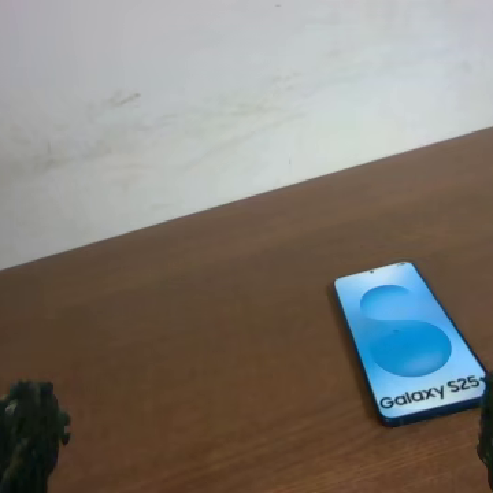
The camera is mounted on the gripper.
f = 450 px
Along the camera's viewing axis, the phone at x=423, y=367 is 0.30 meters out.
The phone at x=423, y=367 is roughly 0.07 meters across.
